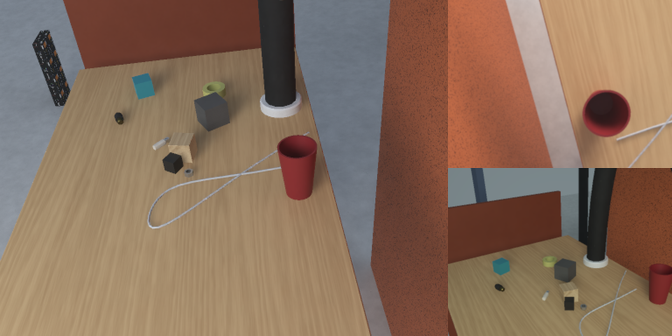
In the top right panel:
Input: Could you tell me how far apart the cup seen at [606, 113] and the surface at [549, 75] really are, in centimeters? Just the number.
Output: 94
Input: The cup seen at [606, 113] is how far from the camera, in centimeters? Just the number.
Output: 45
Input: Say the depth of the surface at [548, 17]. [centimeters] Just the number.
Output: 45
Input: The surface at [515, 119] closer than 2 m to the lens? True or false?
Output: True
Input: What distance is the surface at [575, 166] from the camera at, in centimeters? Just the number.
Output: 140
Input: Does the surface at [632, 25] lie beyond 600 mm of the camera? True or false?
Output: False
